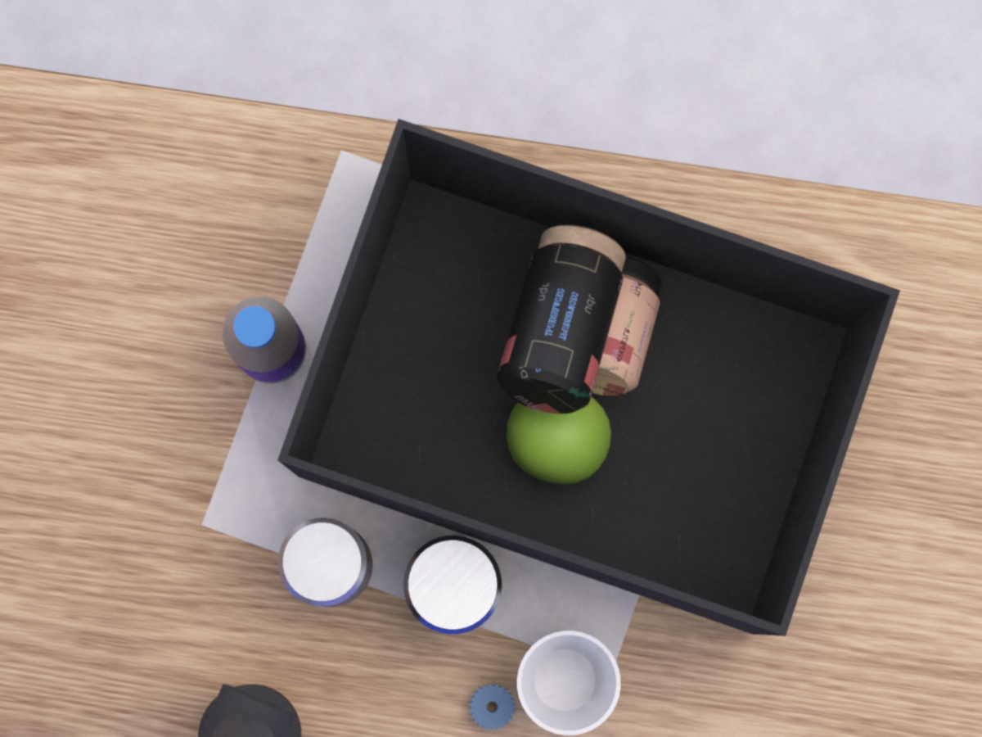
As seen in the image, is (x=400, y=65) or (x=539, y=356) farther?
(x=400, y=65)

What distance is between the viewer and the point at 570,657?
2.038 meters

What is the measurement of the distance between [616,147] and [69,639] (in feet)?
3.013

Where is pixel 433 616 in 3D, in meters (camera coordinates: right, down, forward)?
(-0.043, 0.185, 1.936)

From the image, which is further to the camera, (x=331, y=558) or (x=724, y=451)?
(x=724, y=451)

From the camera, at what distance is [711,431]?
6.750 ft

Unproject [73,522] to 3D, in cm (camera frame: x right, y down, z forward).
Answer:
(-33.1, 12.2, 205.2)

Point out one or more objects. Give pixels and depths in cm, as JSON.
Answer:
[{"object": "jar", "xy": [562, 320], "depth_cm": 190.2}, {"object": "gear", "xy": [487, 715], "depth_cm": 201.7}]

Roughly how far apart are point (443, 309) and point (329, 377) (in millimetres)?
149

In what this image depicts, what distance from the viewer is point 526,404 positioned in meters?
1.938

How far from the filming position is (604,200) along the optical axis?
6.128 feet

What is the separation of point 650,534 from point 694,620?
0.076 metres

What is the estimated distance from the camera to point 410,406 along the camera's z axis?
6.752ft

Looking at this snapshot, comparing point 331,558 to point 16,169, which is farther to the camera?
point 16,169

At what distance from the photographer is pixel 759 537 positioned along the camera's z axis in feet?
6.724

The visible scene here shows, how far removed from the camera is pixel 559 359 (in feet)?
6.203

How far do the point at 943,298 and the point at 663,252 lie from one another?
0.241 m

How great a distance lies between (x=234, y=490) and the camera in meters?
2.054
